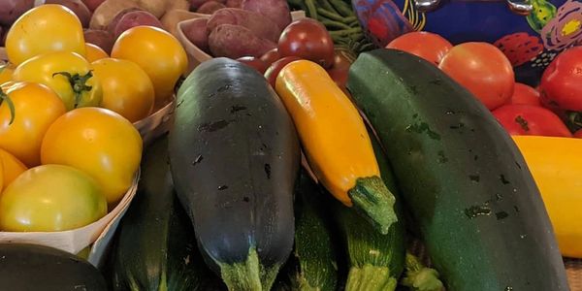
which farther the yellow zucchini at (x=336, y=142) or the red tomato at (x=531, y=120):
The red tomato
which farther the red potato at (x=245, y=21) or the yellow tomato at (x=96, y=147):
The red potato
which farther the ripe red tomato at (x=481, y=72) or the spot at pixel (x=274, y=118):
The ripe red tomato at (x=481, y=72)
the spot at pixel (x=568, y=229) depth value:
762 mm
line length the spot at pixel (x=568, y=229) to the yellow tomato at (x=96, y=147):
386 mm
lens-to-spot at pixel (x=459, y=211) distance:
677 mm
